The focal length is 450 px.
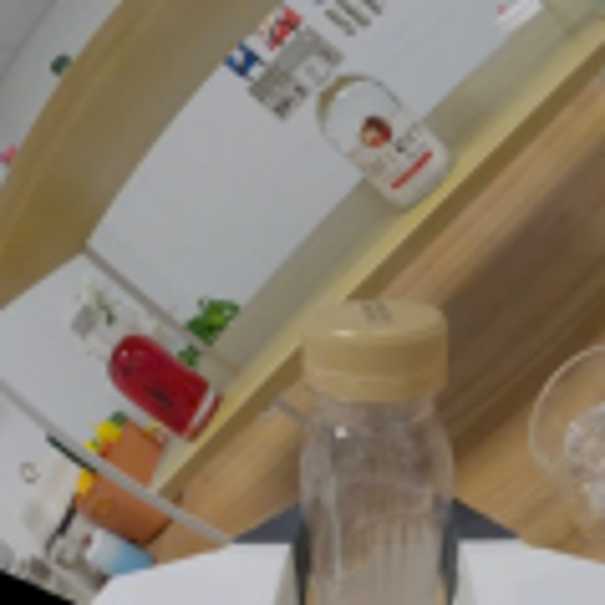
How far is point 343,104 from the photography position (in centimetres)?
18.4

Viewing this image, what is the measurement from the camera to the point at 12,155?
308mm

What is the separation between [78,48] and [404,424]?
7.871 ft

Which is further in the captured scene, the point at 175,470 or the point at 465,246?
the point at 465,246

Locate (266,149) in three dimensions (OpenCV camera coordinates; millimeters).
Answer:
(-175, -686, 1929)

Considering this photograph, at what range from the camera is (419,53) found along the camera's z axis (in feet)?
5.688

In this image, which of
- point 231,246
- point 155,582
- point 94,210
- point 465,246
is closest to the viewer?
point 155,582

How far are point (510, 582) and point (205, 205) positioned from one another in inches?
82.17

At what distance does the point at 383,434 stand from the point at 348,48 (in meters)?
2.017

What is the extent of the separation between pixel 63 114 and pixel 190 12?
0.089 meters

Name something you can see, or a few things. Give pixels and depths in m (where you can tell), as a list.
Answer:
- clear bottle (373, 505)
- white wall (231, 200): 2.019 m

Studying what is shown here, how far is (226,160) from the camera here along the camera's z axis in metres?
1.949

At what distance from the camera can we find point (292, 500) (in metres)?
0.434

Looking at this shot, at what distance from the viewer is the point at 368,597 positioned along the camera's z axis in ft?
0.338

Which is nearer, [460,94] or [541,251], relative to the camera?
[460,94]

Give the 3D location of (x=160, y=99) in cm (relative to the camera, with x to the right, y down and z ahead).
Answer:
(-10.6, -14.2, 28.2)

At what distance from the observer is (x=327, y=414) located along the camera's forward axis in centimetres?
10.4

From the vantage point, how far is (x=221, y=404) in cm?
25.4
